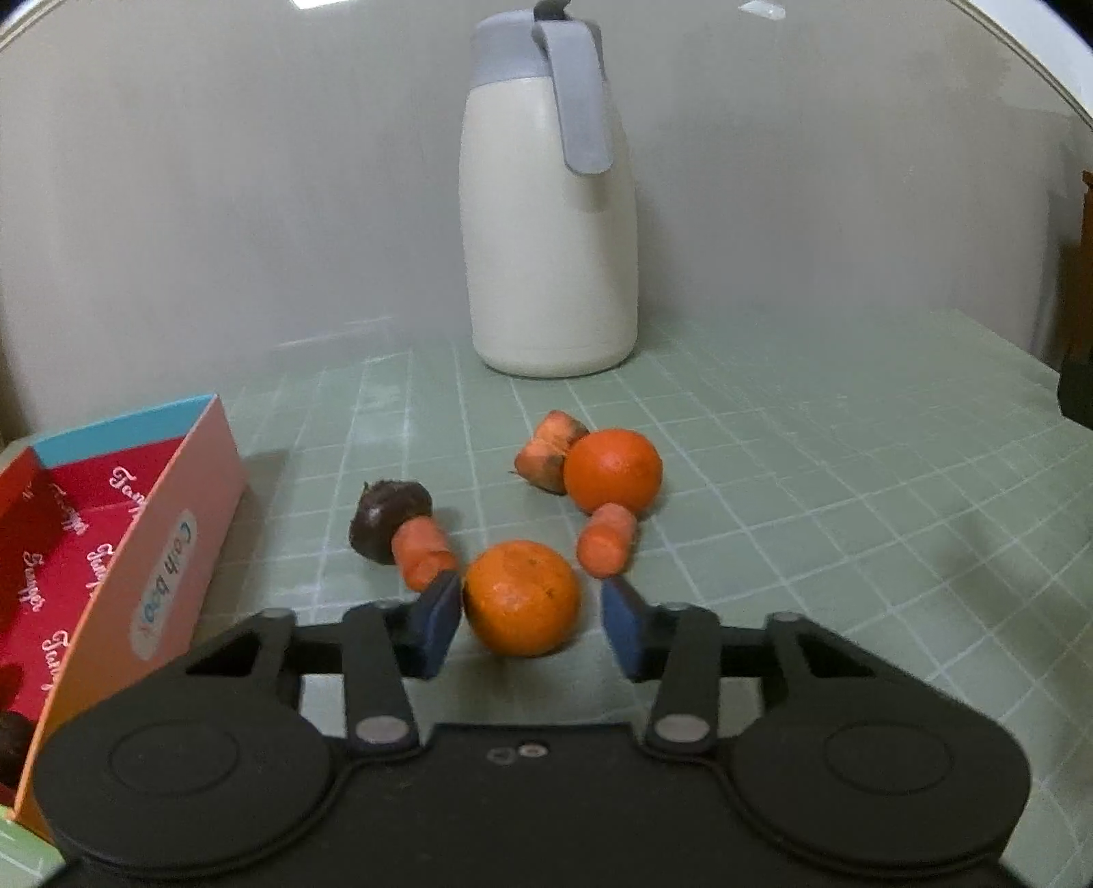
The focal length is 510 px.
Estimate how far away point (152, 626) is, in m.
0.137
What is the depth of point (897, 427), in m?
0.273
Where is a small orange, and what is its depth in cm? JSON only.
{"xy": [521, 593], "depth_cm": 14.9}
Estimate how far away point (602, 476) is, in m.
0.203
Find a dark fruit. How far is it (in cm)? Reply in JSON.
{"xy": [389, 504], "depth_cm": 19.3}
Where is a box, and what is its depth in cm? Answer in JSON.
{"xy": [115, 513], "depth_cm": 23.4}
